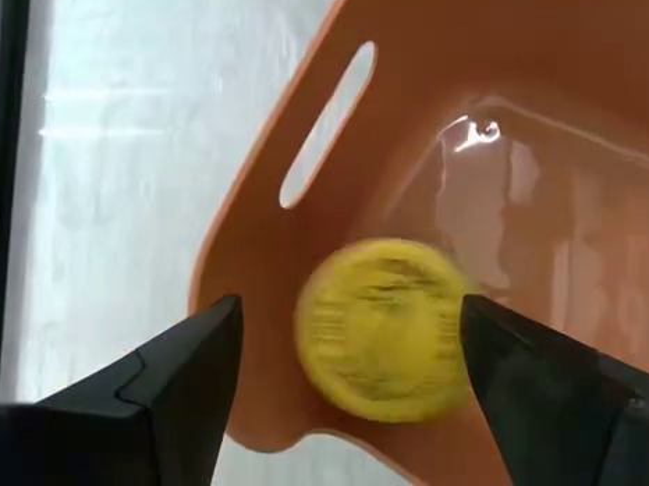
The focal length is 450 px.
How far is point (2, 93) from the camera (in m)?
0.284
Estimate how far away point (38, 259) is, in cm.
28.1
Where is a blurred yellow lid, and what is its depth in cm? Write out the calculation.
Pixel: (385, 339)
Endpoints: (378, 421), (386, 238)
Size in the image = √((386 - 378)² + (421 - 238)²) = 183 px
Actual size ≈ 5.2 cm
Depth = focal length × actual size / size in the image = 450 × 5.2 / 183 = 12.8 cm
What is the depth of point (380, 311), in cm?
12.7
